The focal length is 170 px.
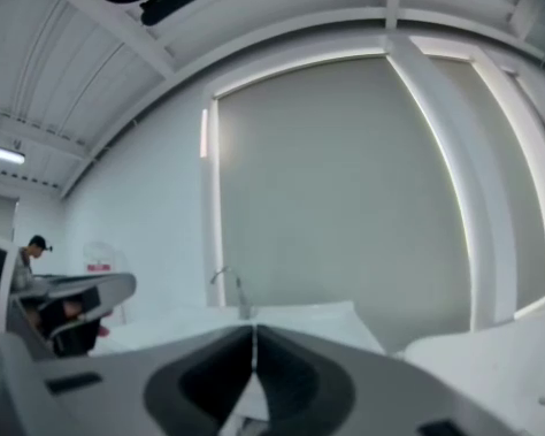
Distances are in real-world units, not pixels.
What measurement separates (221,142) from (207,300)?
45.85 inches

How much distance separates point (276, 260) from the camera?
38.98 inches

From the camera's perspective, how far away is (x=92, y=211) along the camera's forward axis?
160.6 centimetres

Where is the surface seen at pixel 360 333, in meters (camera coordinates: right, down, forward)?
(0.291, 0.354, 0.455)

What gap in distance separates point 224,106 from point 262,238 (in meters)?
1.216

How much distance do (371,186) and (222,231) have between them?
956mm

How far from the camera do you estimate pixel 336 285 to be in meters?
0.868

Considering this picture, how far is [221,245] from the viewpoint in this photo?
1.111 metres

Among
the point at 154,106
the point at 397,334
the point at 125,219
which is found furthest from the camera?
the point at 154,106

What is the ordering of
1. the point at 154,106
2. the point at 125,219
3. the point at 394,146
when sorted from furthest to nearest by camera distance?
1. the point at 154,106
2. the point at 125,219
3. the point at 394,146

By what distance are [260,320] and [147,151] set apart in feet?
5.588

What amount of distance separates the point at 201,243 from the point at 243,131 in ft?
2.889

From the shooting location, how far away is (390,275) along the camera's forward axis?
802mm

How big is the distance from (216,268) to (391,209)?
1077 mm

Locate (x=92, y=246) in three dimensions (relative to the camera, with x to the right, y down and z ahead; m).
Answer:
(-1.502, 0.188, 1.001)

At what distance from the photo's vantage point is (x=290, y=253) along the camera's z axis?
38.41 inches

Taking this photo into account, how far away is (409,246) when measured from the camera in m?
0.804

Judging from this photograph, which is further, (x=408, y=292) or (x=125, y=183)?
(x=125, y=183)

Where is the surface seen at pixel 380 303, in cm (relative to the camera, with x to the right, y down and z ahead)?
(58.0, 42.7, 78.4)

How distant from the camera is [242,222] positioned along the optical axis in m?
1.105

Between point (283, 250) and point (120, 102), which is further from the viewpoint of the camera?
point (120, 102)

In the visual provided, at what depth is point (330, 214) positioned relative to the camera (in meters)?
0.961

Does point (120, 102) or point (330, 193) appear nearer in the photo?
point (330, 193)
